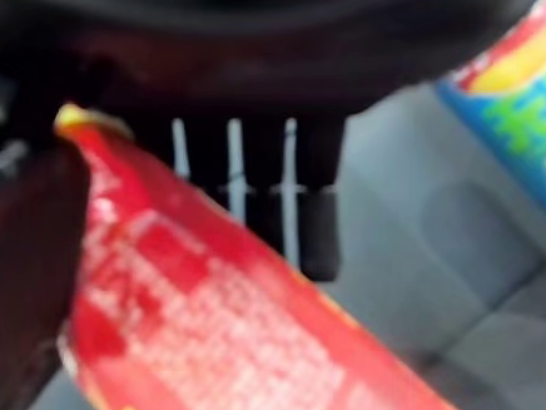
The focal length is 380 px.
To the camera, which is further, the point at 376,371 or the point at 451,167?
the point at 451,167

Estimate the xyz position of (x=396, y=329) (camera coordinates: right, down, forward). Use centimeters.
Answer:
(9.3, 9.4, 29.2)

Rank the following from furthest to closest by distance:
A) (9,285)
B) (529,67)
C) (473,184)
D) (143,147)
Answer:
(473,184) → (529,67) → (143,147) → (9,285)

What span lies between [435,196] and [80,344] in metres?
0.290

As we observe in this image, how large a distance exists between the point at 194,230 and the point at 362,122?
0.272 meters

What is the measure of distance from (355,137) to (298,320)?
265 mm

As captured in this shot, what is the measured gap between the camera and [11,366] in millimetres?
65

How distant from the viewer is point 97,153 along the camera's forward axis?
8.3 centimetres

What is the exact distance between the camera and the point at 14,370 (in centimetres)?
6.6

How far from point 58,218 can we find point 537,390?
0.226 metres

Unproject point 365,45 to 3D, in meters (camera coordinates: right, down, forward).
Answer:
(0.014, -0.025, 0.059)

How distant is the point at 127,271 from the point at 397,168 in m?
0.275

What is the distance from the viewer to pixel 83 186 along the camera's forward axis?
0.065 meters

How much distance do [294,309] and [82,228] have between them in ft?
0.147

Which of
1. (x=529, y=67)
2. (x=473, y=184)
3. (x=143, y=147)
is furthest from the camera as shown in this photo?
(x=473, y=184)

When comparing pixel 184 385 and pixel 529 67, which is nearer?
pixel 184 385

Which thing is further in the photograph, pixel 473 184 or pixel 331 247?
pixel 473 184

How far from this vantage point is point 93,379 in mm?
76

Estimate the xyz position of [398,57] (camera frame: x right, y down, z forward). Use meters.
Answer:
(0.020, -0.024, 0.063)

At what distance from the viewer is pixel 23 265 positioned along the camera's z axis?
0.059m

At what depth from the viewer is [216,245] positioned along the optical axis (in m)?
0.082

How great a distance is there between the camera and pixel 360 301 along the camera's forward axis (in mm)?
296

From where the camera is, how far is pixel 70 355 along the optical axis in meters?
0.077
